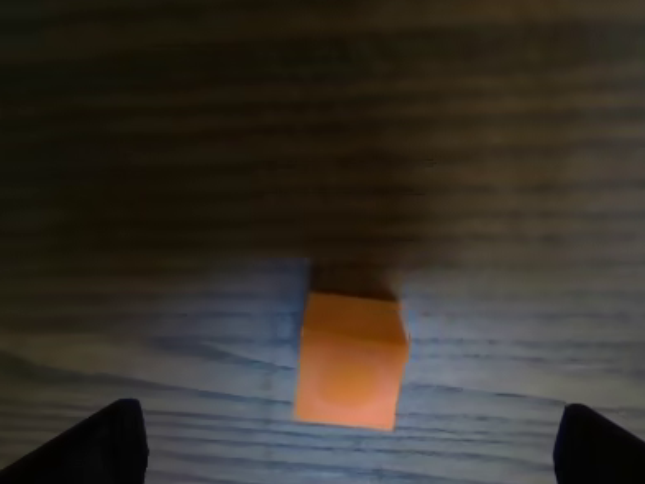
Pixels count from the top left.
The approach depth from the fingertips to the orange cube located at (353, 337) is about 1.4 in.
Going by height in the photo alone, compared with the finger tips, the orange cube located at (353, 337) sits higher.
